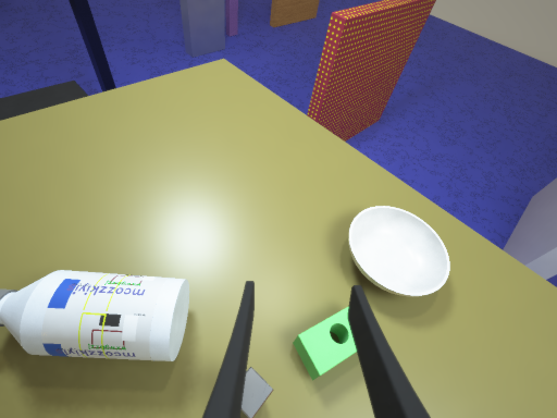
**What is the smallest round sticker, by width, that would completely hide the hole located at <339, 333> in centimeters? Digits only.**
1.9

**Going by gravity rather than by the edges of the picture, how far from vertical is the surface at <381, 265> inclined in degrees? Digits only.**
90

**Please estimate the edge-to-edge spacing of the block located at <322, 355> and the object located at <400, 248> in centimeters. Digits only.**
3.3

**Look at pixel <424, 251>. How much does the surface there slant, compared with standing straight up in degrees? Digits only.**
45

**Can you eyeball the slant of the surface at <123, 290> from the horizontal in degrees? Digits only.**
18

